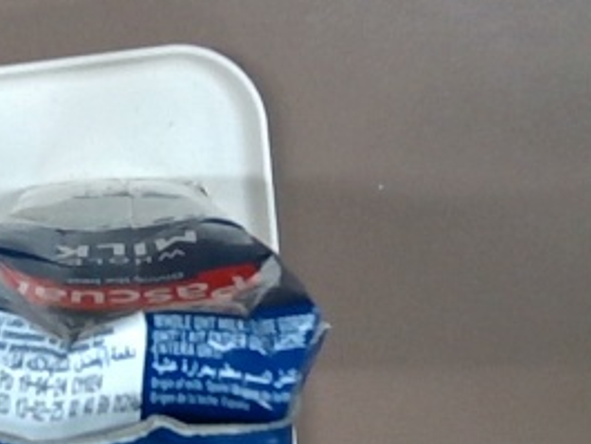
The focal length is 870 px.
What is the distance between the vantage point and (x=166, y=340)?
0.463 feet

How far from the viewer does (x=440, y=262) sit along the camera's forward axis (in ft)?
1.220

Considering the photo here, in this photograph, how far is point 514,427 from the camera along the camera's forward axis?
1.295ft

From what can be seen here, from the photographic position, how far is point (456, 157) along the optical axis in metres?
0.363

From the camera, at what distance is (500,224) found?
1.225 feet

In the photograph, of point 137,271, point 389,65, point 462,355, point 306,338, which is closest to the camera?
point 306,338

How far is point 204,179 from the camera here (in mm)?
337

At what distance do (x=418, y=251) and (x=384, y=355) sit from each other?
47mm

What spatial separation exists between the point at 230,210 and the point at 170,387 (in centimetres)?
20.1

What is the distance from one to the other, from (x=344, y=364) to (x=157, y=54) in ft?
0.497

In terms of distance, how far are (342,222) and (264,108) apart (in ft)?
0.187

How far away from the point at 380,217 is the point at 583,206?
0.086m

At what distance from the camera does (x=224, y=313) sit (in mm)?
147

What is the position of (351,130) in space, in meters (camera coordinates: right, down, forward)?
(0.021, -0.037, 0.352)

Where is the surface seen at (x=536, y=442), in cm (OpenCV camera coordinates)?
(10.3, 9.6, 39.8)

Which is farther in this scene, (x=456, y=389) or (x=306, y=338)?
(x=456, y=389)

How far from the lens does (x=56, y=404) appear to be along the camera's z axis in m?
0.134

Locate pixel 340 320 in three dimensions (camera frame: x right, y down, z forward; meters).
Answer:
(0.017, 0.041, 0.368)

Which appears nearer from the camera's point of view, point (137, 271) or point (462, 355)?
point (137, 271)

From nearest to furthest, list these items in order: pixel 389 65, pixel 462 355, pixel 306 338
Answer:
pixel 306 338, pixel 389 65, pixel 462 355

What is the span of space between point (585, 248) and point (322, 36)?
14.4cm

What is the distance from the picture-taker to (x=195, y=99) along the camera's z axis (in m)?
0.330

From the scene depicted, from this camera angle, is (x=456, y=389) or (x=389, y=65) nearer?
(x=389, y=65)
